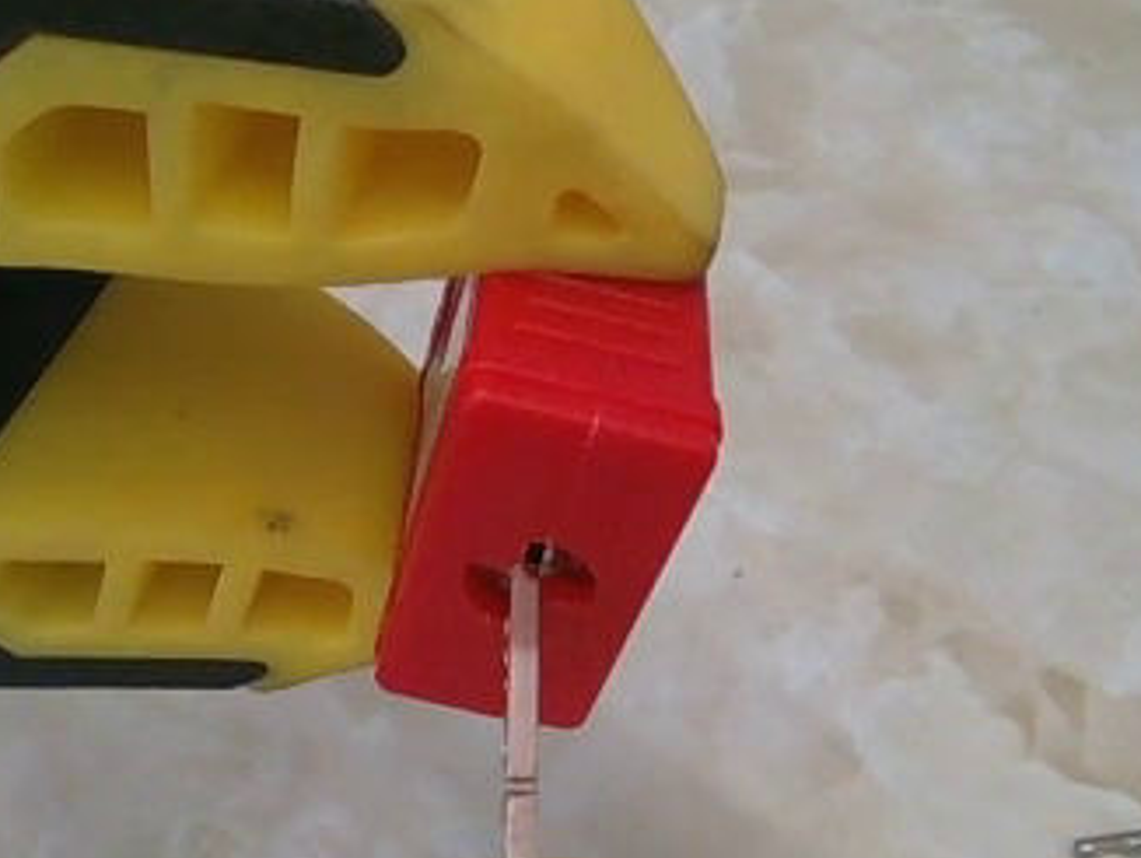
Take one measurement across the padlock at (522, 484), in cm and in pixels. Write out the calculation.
Physical size ≈ 2.1 cm
Endpoints: (424, 466), (686, 515)
Apparent size = √((686 - 424)² + (515 - 466)²) = 267 px
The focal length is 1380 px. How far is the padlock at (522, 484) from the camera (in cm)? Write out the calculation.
Distance = focal length × physical size / apparent size = 1380 × 2.1 / 267 = 10.9 cm
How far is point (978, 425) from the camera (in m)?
0.324
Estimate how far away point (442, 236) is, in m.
0.107
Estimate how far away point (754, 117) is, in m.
0.402
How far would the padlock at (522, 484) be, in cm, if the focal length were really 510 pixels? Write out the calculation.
Distance = focal length × physical size / apparent size = 510 × 2.1 / 267 = 4.0 cm
